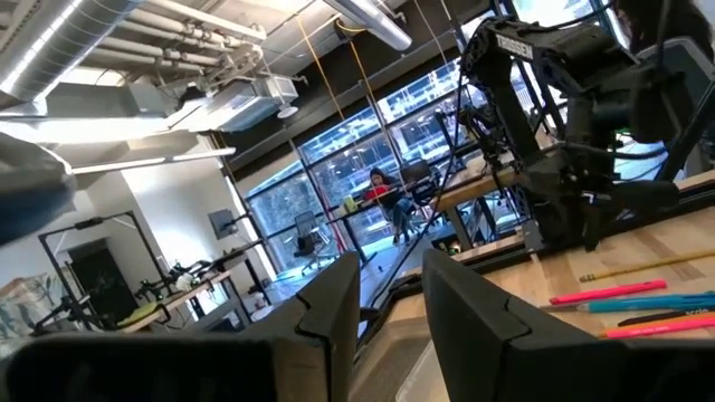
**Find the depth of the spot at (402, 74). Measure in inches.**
It's roughly 185.4 in from the lens.

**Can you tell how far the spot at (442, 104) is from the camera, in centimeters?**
I'd say 457.3 cm.

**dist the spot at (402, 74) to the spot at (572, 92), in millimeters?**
About 4581 mm, straight-line.

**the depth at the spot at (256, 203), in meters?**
Roughly 5.565 m.

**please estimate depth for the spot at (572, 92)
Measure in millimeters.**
The camera is 418 mm from the spot at (572, 92).

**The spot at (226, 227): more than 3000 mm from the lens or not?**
Yes

